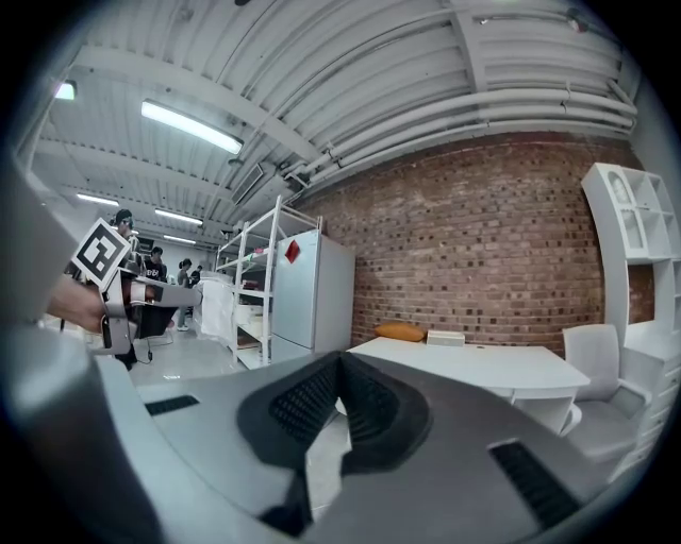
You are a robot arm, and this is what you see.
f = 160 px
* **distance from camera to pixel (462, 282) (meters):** 1.043
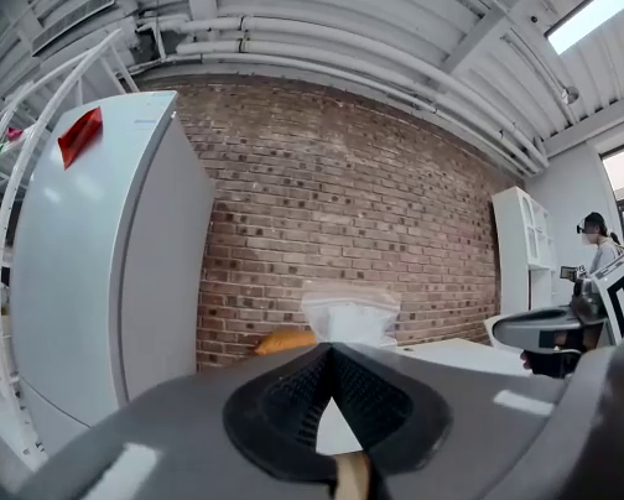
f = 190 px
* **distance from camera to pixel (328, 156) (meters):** 1.080
